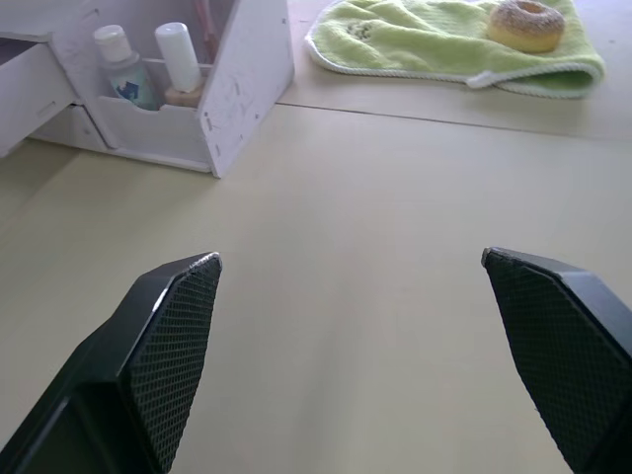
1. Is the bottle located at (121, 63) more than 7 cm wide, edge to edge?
No
